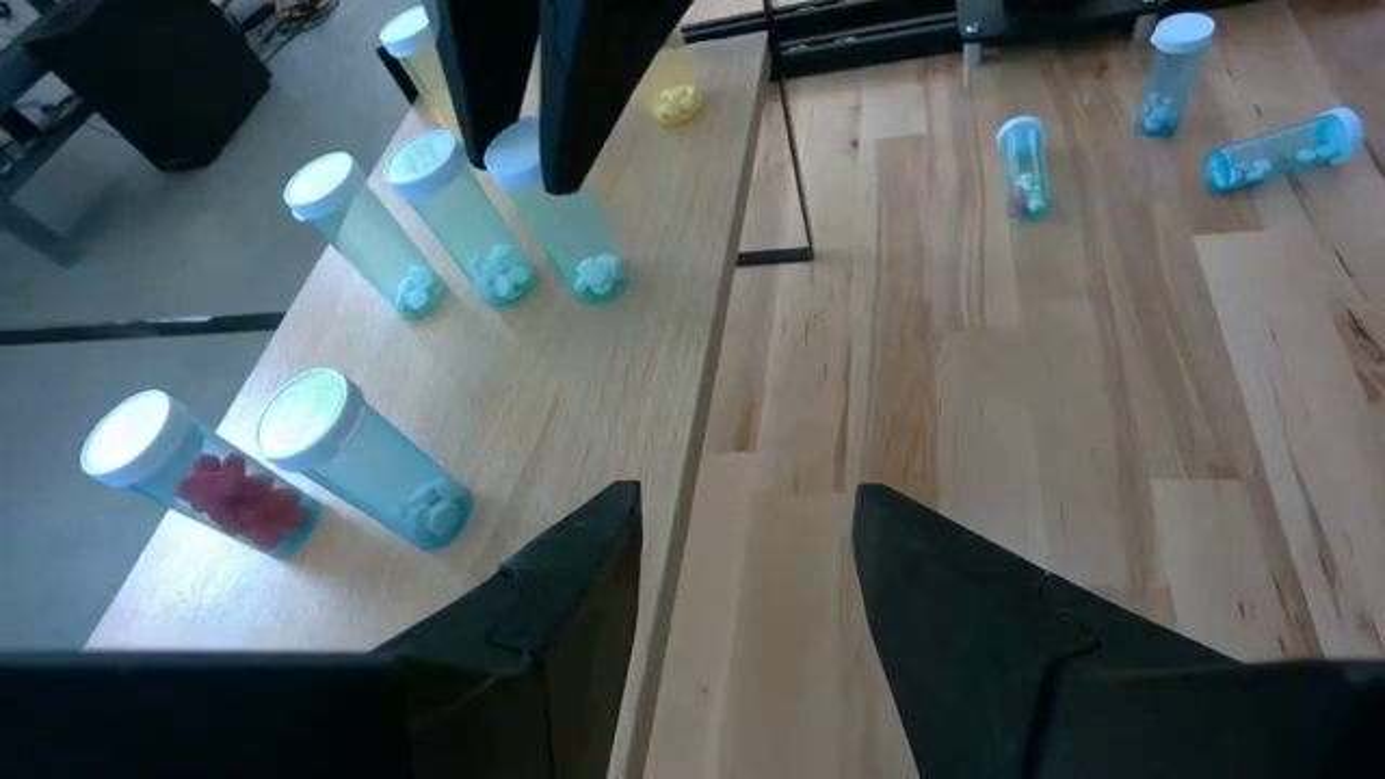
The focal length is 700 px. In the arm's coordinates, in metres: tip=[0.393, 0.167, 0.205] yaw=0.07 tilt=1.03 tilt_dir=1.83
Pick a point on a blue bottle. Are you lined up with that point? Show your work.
Blue bottle: at (325, 436)
Where the gripper would land if lowered vertically: (887, 761)
Gap right in the picture ≈ -0.104 m
Gap up in the picture ≈ 0.039 m
Picture right, in the arm's axes = (cos(yaw), sin(yaw)) = (cos(0.07), sin(0.07)) = (0.998, 0.070)
Picture up, in the arm's axes = (-sin(yaw), cos(yaw)) = (-0.070, 0.998)
Move = gap right × picture right + gap up × picture up = -0.104 × (0.998, 0.070) + 0.039 × (-0.070, 0.998) = (-0.107, 0.032) m
Target = tip + move = (0.393, 0.167) + (-0.107, 0.032) = (0.286, 0.199) m
Length of the move = √((-0.107)² + 0.032²) = 0.112 m
Lined up (within 0.02 m)? 0.112 ≥ 0.02, so no
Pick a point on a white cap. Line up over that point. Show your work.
White cap: at (137, 440)
Where the gripper would land if lowered vertically: (887, 761)
Gap right in the picture ≈ -0.165 m
Gap up in the picture ≈ 0.049 m
Picture right, in the arm's axes = (cos(yaw), sin(yaw)) = (cos(0.07), sin(0.07)) = (0.998, 0.070)
Picture up, in the arm's axes = (-sin(yaw), cos(yaw)) = (-0.070, 0.998)
Move = gap right × picture right + gap up × picture up = -0.165 × (0.998, 0.070) + 0.049 × (-0.070, 0.998) = (-0.168, 0.037) m
Target = tip + move = (0.393, 0.167) + (-0.168, 0.037) = (0.225, 0.204) m
Length of the move = √((-0.168)² + 0.037²) = 0.172 m
Lined up before moving (within 0.02 m)? 0.172 ≥ 0.02, so no
